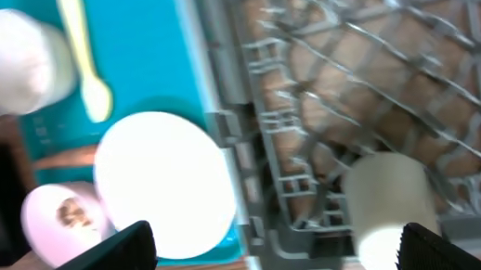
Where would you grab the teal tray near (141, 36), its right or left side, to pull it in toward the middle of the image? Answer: right
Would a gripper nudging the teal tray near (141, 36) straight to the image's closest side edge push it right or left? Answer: left
